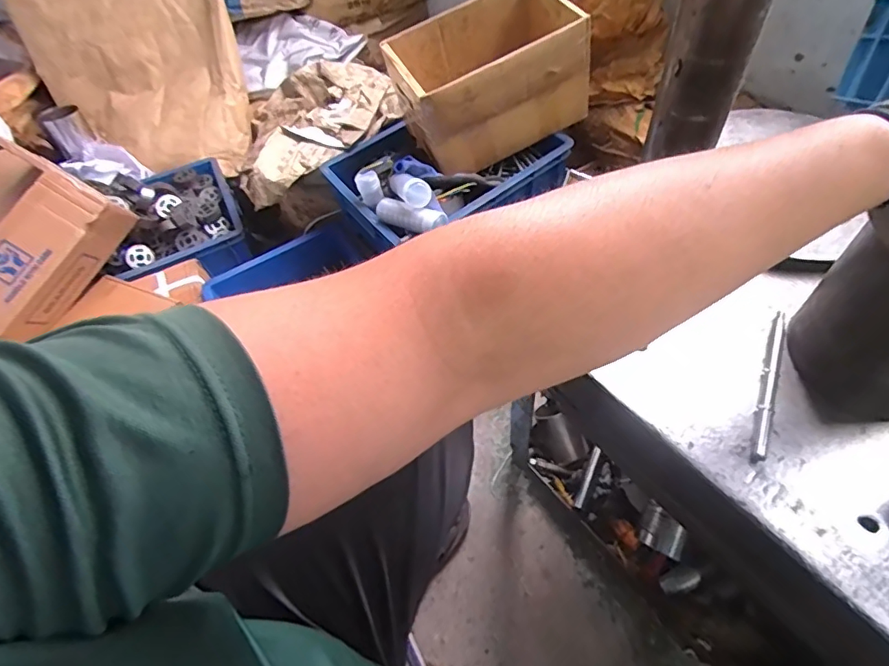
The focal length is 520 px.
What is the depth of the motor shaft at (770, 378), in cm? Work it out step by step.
Endpoints: (779, 311), (756, 464)
Actual span ~ 14.7 cm
Apparent span = sqrt((779 - 756)**2 + (464 - 311)**2) = 155 px
Distance from the camera = focal length * actual span / apparent span = 520 * 14.7 / 155 = 49.3 cm
